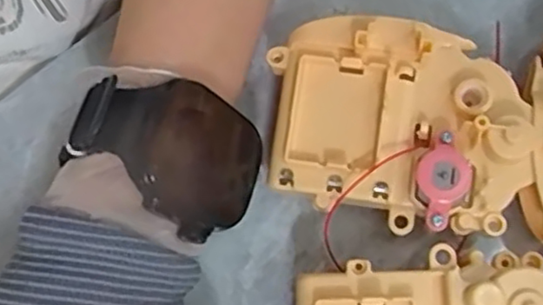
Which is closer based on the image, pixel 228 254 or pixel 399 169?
pixel 399 169

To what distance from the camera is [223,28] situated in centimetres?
23.2

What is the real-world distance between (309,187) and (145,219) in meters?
0.057

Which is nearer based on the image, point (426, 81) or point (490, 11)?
point (426, 81)

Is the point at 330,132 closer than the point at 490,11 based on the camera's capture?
Yes

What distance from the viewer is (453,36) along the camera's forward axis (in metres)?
0.240

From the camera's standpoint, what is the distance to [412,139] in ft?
0.766

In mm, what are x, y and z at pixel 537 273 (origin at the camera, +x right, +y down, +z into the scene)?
(86, 39, 208)

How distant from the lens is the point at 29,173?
10.54 inches

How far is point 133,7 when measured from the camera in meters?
0.237

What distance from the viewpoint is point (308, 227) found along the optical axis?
10.06 inches

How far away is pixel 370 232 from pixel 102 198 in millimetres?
103

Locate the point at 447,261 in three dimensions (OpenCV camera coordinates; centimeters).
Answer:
(6.0, 3.7, 22.1)

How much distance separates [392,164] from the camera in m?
0.230

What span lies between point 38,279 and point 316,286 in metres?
0.086

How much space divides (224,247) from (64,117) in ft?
0.275

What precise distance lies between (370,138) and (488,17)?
88 mm

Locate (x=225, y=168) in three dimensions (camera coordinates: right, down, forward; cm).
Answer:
(-1.7, 0.6, 24.6)

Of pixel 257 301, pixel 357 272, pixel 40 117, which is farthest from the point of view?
pixel 40 117

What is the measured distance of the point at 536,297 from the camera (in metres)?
0.206

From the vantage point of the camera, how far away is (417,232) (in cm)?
24.7

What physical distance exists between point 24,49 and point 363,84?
133 millimetres

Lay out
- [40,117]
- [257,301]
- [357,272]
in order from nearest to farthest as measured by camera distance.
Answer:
[357,272]
[257,301]
[40,117]
